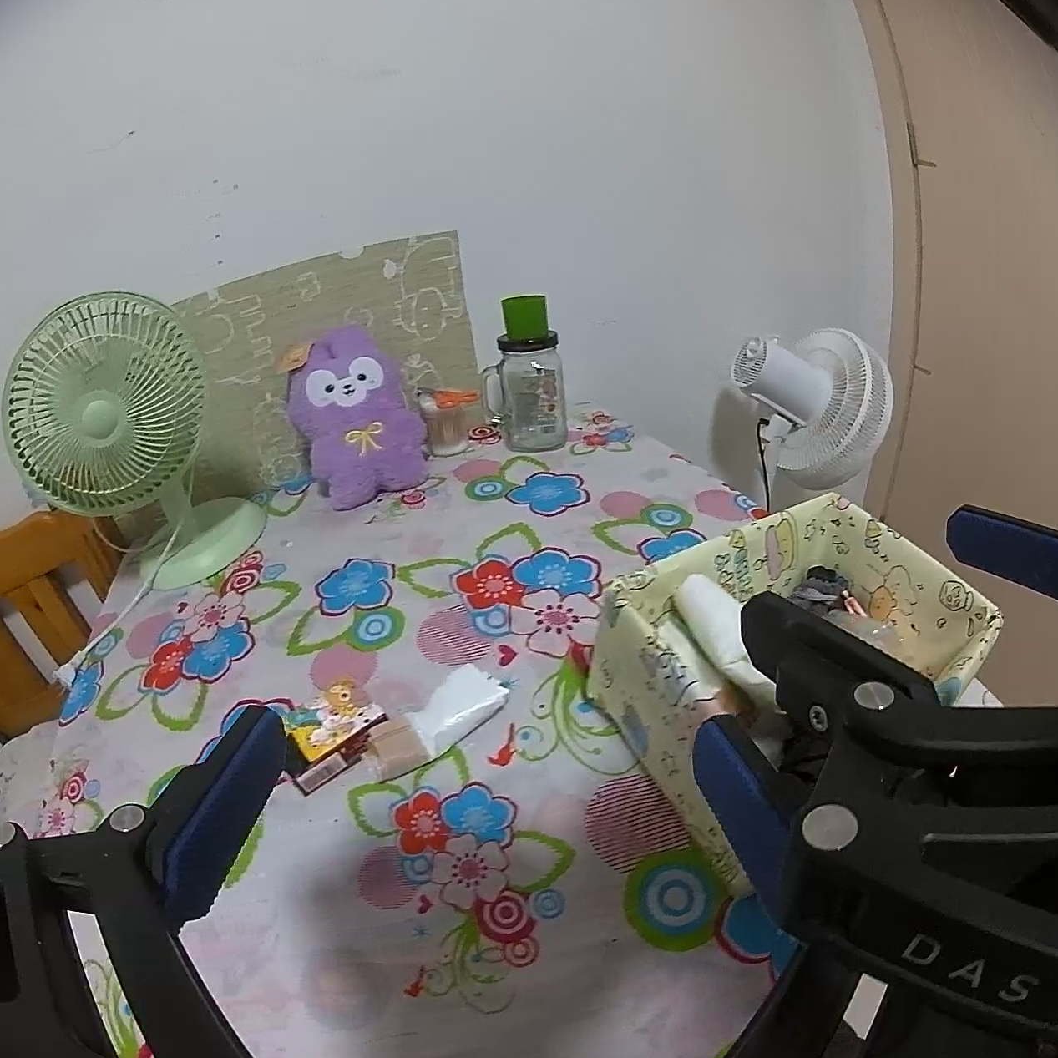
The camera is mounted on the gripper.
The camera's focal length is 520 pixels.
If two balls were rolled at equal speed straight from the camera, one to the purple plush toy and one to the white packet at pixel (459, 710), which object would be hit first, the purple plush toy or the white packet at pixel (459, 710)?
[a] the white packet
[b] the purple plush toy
a
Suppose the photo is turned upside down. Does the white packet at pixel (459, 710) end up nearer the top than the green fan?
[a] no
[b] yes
b
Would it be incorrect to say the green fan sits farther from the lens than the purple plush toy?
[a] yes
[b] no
a
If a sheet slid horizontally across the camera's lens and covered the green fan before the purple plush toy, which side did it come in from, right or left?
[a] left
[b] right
a
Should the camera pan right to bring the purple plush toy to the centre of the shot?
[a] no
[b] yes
a
